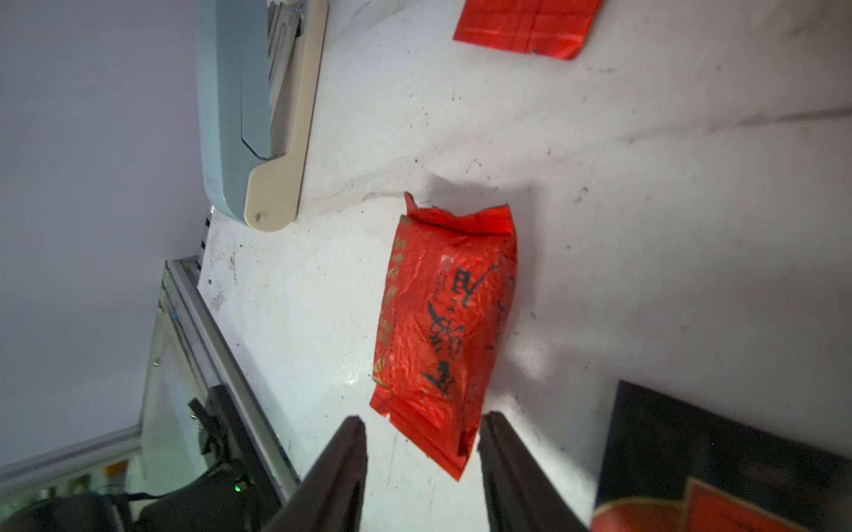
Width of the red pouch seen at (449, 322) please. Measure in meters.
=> roughly 0.053 m
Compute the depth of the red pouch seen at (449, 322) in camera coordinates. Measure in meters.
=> roughly 0.109 m
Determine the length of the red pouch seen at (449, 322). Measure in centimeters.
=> roughly 9.0 cm
